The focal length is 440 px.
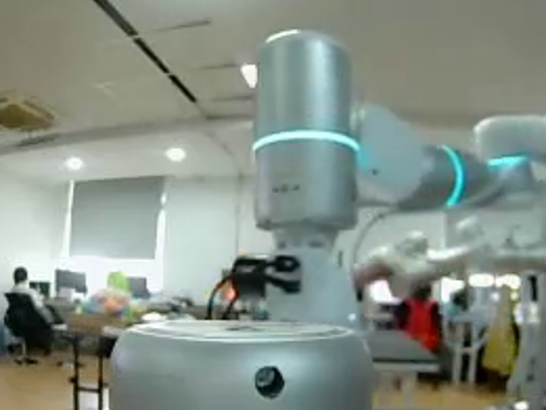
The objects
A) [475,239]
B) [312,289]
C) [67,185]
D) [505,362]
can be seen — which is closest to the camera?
[312,289]

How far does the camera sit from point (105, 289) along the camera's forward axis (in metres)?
2.308

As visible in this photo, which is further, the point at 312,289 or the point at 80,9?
the point at 80,9

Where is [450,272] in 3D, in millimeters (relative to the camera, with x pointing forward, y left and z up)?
(1575, -677, -241)

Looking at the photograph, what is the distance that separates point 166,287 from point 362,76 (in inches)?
123.39

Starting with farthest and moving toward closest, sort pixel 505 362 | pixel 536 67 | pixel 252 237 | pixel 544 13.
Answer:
pixel 252 237
pixel 505 362
pixel 536 67
pixel 544 13

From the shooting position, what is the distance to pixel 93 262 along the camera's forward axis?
5.082 metres

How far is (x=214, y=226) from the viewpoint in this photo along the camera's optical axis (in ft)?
16.320

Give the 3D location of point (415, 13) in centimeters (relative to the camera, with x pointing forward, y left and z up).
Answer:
(247.5, -87.7, 120.7)

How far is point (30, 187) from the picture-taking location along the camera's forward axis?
534.2cm

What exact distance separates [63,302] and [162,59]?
318.9cm

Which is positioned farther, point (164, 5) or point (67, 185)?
point (67, 185)

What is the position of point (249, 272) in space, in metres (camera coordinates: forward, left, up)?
(0.388, 0.020, -0.060)

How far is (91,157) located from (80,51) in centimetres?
224.2

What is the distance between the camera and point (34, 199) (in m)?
5.391

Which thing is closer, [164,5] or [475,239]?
[475,239]

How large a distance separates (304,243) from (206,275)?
4.595 meters

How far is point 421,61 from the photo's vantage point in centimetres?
304.0

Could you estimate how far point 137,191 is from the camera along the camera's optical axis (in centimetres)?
522.2

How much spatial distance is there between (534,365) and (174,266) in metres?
3.914

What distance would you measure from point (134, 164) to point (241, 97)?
1.933 m

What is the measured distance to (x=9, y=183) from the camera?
5.048 meters

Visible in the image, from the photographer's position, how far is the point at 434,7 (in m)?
2.383
